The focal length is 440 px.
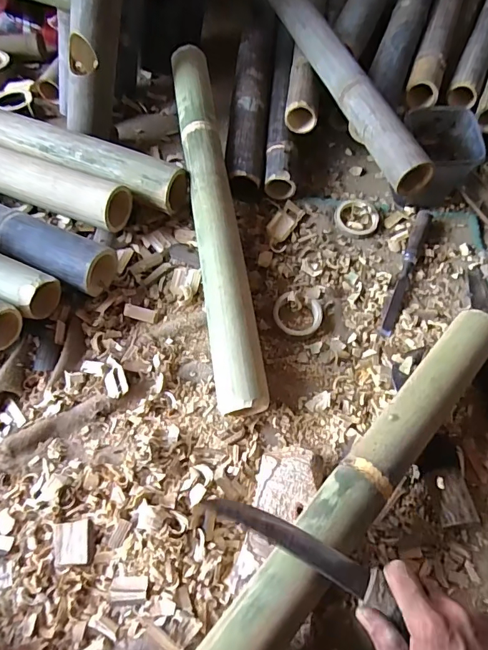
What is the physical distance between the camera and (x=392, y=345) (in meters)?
0.641

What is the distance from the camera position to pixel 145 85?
0.907 metres

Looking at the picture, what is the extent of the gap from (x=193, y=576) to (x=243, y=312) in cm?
31.9

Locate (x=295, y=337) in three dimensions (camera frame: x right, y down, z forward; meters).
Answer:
(0.076, 0.019, 0.649)

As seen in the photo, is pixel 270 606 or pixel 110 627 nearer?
pixel 270 606

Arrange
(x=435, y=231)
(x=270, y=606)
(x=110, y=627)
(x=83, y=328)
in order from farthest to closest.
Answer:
(x=435, y=231), (x=83, y=328), (x=110, y=627), (x=270, y=606)

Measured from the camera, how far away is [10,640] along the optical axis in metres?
0.474

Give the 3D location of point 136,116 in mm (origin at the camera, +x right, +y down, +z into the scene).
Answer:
(-212, -410, 866)

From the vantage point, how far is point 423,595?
391 millimetres

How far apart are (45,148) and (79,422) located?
451 mm

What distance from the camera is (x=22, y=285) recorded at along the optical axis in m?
0.589

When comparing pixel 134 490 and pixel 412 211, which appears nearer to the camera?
pixel 134 490

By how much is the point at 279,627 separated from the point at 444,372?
34.0 centimetres

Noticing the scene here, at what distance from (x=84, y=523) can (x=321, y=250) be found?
0.511m

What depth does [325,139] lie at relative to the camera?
0.844 metres

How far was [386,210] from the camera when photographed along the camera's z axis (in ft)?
2.484

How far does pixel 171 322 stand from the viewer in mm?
654

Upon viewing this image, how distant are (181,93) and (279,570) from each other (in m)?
0.726

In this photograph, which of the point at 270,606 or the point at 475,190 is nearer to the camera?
the point at 270,606

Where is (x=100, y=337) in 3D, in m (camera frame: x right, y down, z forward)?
(-0.206, 0.017, 0.633)

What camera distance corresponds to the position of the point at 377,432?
503 millimetres

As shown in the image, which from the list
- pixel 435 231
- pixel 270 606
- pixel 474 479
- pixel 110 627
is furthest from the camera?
pixel 435 231

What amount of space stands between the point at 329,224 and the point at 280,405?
321mm
